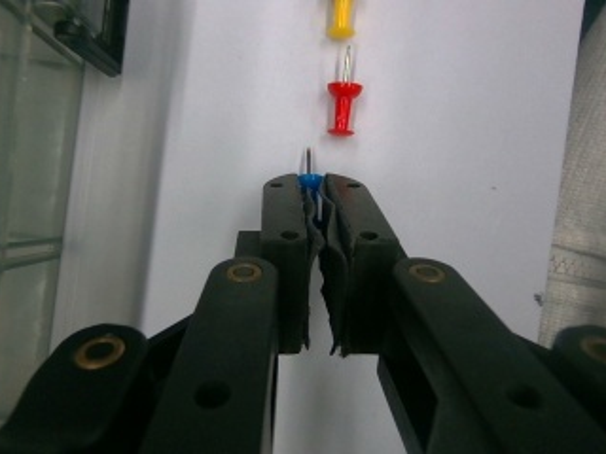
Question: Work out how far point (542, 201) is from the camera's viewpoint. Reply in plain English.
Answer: In this image, the depth of point (542, 201) is roughly 12 cm.

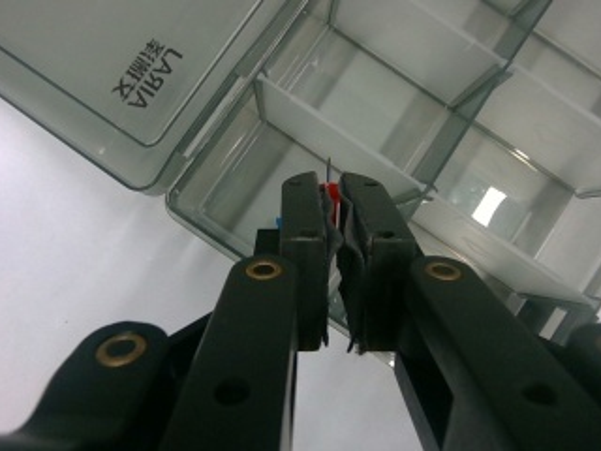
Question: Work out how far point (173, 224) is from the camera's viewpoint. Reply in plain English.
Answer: In this image, the depth of point (173, 224) is roughly 16 cm.

